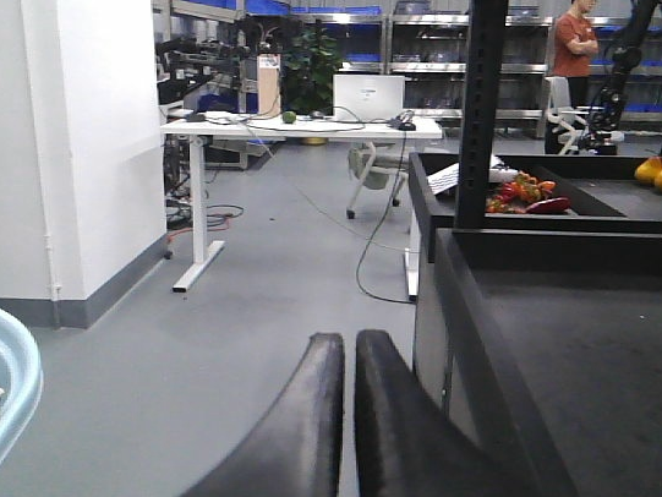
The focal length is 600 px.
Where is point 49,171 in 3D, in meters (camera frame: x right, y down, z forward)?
(-1.005, -0.275, 2.191)

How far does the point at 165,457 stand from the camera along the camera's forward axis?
5.355ft

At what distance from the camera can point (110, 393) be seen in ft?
6.298

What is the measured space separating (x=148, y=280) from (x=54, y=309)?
53.1cm

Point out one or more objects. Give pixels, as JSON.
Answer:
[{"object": "person", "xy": [579, 25]}]

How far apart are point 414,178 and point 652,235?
0.662 metres

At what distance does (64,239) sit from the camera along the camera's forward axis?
89.34 inches

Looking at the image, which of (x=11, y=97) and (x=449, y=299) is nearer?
(x=449, y=299)

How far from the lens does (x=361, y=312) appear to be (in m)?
2.522

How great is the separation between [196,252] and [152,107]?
28.48 inches

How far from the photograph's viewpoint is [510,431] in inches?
20.55

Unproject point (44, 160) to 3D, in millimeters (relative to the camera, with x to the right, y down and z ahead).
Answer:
(-1017, -313, 2179)

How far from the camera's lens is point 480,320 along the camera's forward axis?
717 mm

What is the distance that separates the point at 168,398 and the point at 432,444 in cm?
193.5

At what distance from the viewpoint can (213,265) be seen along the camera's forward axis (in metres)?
3.057

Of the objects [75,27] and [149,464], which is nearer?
[149,464]

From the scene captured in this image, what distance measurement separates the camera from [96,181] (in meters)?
2.372

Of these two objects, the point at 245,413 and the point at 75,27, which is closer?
the point at 245,413
